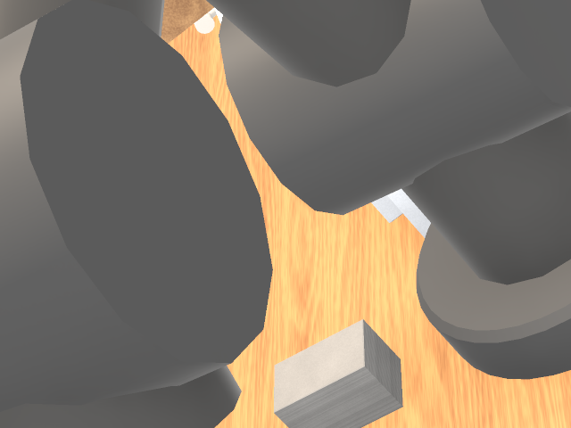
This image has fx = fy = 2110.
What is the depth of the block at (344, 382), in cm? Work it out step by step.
Physical span ~ 6.5 cm
Edge pixels: (276, 416), (397, 356)
Span in the image = sqrt((397 - 276)**2 + (416 - 356)**2) = 135 px
Distance = focal length * physical span / span in the image = 2110 * 6.5 / 135 = 101.6 cm
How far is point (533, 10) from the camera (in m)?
0.876
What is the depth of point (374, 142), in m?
0.871
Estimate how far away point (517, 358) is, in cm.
93.1
